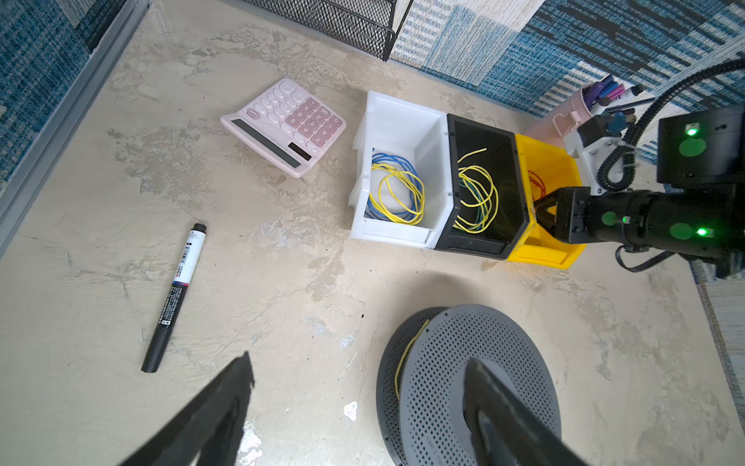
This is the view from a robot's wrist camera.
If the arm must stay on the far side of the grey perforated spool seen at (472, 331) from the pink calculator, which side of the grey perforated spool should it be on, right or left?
Right.
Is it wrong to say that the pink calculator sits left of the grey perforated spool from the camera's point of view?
No.
